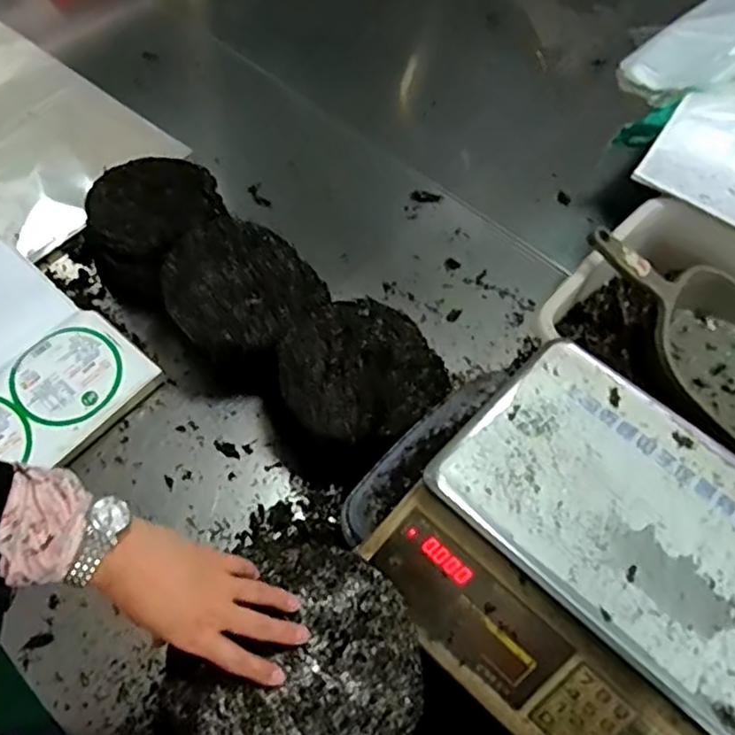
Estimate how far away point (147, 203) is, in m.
0.995
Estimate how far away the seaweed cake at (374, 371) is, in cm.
87.2
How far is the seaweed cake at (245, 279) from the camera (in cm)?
93.2
